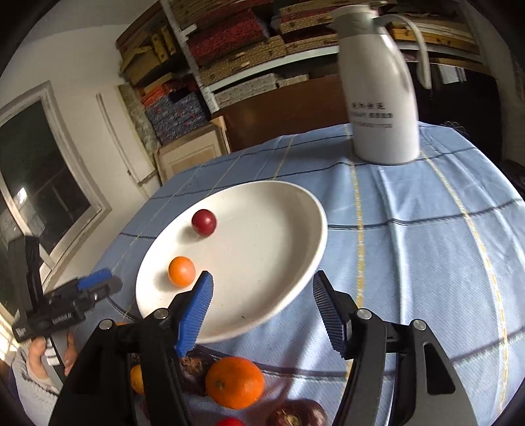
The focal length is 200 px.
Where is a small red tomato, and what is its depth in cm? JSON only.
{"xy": [203, 221], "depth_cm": 28.9}
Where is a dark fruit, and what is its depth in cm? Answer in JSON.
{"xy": [194, 366], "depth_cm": 12.9}
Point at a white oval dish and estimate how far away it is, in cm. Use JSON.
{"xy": [265, 249], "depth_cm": 24.5}
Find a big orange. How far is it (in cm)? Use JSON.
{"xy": [234, 380], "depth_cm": 10.8}
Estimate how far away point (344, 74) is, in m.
0.264
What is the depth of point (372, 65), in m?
0.210
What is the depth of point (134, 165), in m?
1.258
